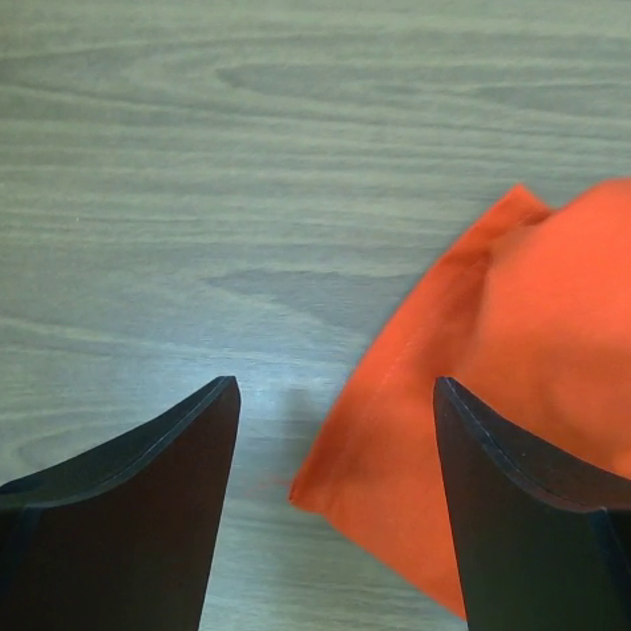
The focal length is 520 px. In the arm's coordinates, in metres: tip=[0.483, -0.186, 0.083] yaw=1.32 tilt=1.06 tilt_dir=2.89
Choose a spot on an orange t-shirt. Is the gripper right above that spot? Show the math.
Orange t-shirt: at (594, 359)
Where the gripper would land: (341, 399)
Gap right in the picture ≈ 0.083 m
Gap up in the picture ≈ 0.011 m
Picture right, in the arm's axes = (cos(yaw), sin(yaw)) = (cos(1.32), sin(1.32)) = (0.248, 0.969)
Picture up, in the arm's axes = (-sin(yaw), cos(yaw)) = (-0.969, 0.248)
Move = gap right × picture right + gap up × picture up = 0.083 × (0.248, 0.969) + 0.011 × (-0.969, 0.248) = (0.010, 0.083) m
Goal = tip + move = (0.483, -0.186) + (0.010, 0.083) = (0.493, -0.103) m
Distance to move = √(0.010² + 0.083²) = 0.084 m
Lined up (within 0.02 m)? 0.084 ≥ 0.02, so no
